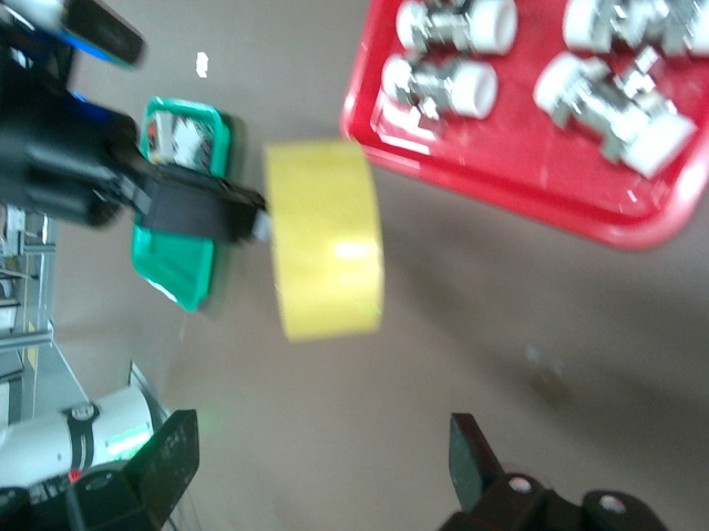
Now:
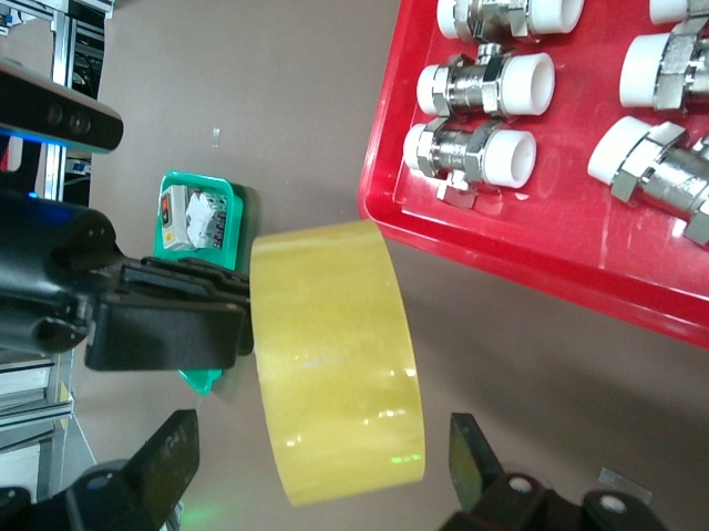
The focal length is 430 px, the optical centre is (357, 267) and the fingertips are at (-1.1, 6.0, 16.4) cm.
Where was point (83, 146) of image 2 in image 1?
[112, 58]
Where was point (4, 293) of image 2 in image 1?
[67, 174]
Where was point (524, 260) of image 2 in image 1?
[482, 180]
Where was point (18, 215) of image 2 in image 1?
[69, 111]
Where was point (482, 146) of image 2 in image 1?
[452, 79]
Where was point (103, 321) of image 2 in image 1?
[156, 195]
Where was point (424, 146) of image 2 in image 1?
[403, 78]
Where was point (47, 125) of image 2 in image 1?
[96, 36]
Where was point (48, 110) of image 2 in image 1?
[98, 23]
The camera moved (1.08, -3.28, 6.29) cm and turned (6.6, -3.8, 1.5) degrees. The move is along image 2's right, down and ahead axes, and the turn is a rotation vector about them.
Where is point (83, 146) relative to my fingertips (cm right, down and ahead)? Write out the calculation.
Same point in image 1: (112, 58)
Lens distortion: small
Without the rotation = (112, 58) rotated by (-6.6, 3.8, -1.5) degrees = (154, 128)
Shift in x = 154 - 83 = 71 px
Pixels from centre = 154 - 357 = -203 px
Depth = (focal length * move right - pixels from centre * move ahead) / shift = (430 * 1.08 - (-203) * 6.29) / 71 = (464.4 - (-1276.87)) / 71 = 1741.27 / 71 = 24.5 cm
Right of the camera ≈ -15.8 cm
Down from the camera ≈ -7.0 cm
From the fingertips = (right, down, depth) - fingertips = (-15.8, -7.0, 24.5) - (-1.1, 6.0, 16.4) = (-14.7, -13.0, 8.1) cm
Between the fingers? no
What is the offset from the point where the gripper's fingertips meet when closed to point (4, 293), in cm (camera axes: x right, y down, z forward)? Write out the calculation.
Same point in image 1: (67, 174)
Lens distortion: small
Without the rotation = (67, 174) rotated by (-6.6, 3.8, -1.5) degrees = (110, 234)
Shift in x = 110 - 4 = 106 px
Pixels from centre = 110 - 357 = -247 px
Depth = (focal length * move right - pixels from centre * move ahead) / shift = (430 * 1.08 - (-247) * 6.29) / 106 = (464.4 - (-1553.63)) / 106 = 2018.03 / 106 = 19.0 cm
Right of the camera ≈ -15.8 cm
Down from the camera ≈ 1.2 cm
From the fingertips = (right, down, depth) - fingertips = (-15.8, 1.2, 19.0) - (-1.1, 6.0, 16.4) = (-14.7, -4.8, 2.6) cm
Between the fingers? no
